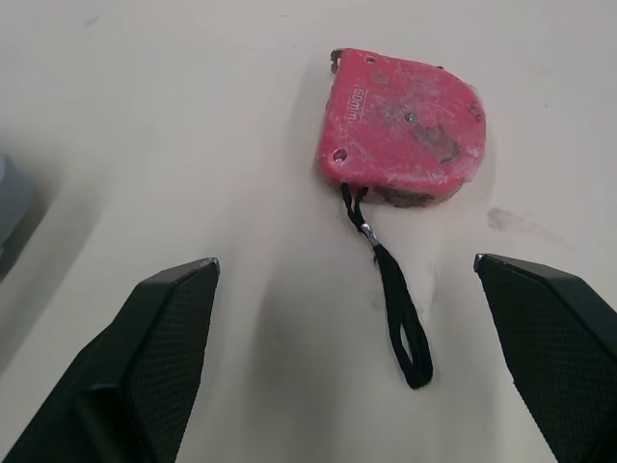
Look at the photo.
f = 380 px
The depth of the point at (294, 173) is 0.147 metres.
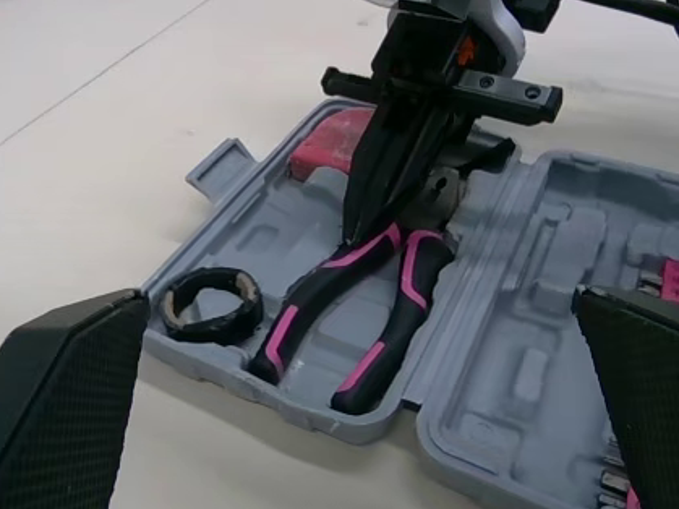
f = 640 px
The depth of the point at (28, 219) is 0.340 metres.
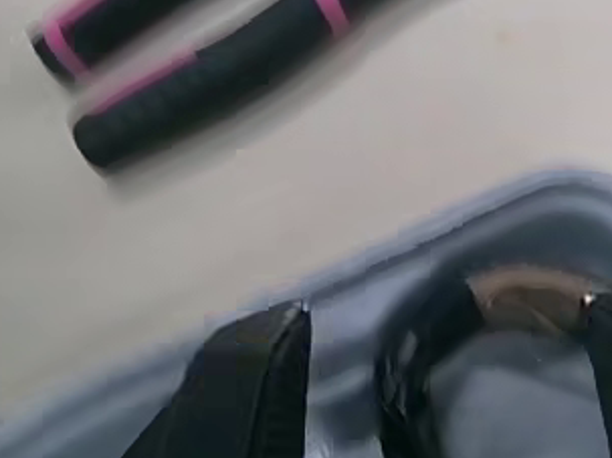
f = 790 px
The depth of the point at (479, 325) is 0.117 metres.
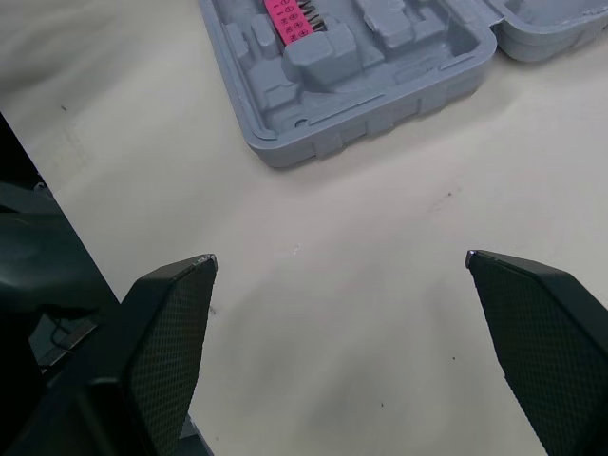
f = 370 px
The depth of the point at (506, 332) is 0.084 metres.
